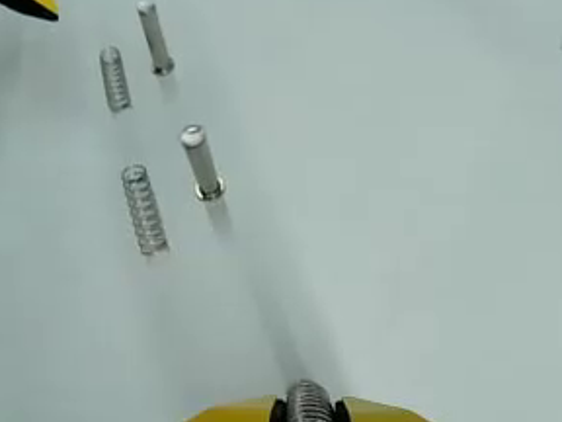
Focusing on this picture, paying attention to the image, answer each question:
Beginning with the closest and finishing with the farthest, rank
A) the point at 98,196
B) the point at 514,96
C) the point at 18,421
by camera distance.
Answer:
the point at 18,421 < the point at 98,196 < the point at 514,96

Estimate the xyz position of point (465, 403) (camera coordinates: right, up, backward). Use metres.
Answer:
(0.099, -0.103, -0.189)

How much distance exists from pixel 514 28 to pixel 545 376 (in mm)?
319

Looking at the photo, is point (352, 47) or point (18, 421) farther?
point (352, 47)

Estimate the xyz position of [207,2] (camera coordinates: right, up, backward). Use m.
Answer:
(-0.063, 0.178, -0.317)

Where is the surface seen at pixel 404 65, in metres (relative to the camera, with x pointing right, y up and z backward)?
(0.094, 0.112, -0.292)

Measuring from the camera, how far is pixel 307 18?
31.0 centimetres

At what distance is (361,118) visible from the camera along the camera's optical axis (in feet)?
0.874

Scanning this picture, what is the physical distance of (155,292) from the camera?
21.2 cm

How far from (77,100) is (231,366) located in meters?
0.215

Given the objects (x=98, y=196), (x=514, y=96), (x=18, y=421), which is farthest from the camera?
(x=514, y=96)

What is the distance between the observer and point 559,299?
215 mm

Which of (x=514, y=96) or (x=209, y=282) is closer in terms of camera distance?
(x=209, y=282)

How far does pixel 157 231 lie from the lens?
226mm

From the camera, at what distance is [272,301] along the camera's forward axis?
212mm

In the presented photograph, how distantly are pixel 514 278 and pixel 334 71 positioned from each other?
186 mm

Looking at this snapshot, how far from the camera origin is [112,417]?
0.182 m

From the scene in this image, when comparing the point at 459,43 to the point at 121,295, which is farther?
the point at 459,43

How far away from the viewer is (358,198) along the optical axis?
0.789 ft

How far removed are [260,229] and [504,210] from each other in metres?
0.158

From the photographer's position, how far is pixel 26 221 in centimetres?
22.8

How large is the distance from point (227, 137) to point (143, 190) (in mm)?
62

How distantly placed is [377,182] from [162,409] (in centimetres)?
17.7
